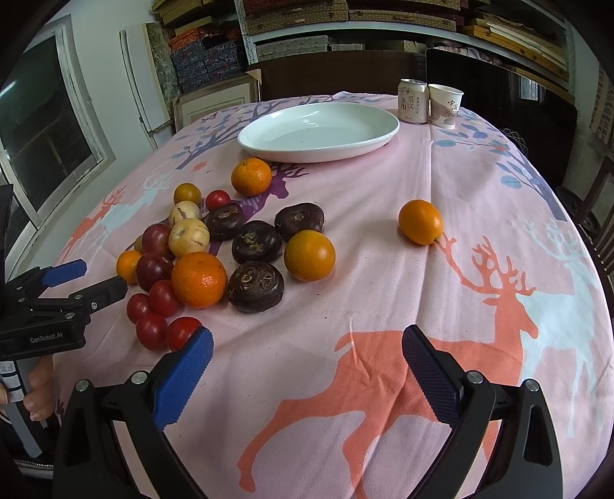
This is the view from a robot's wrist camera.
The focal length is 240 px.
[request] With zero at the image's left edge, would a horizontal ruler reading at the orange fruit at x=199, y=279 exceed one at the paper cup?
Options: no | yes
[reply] no
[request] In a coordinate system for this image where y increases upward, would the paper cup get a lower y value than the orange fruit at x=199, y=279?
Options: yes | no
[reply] no
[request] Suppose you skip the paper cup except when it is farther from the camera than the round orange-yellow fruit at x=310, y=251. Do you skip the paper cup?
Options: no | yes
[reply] no
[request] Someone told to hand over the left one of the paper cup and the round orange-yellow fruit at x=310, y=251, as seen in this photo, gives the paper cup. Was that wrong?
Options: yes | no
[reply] yes
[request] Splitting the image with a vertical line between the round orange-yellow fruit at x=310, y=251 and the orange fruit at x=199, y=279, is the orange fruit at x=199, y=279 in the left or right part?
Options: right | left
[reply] left
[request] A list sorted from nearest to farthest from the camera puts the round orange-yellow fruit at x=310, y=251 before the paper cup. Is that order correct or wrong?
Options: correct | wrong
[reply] correct
